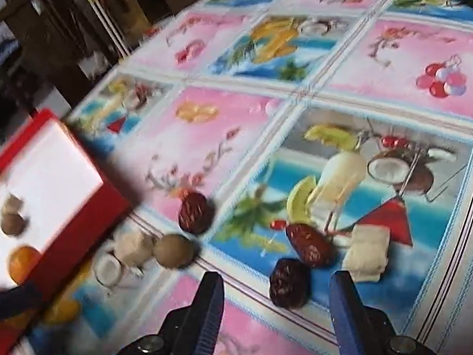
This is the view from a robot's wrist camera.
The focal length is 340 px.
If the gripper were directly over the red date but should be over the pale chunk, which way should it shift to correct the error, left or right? Right.
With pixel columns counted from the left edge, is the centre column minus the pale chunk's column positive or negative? Negative.
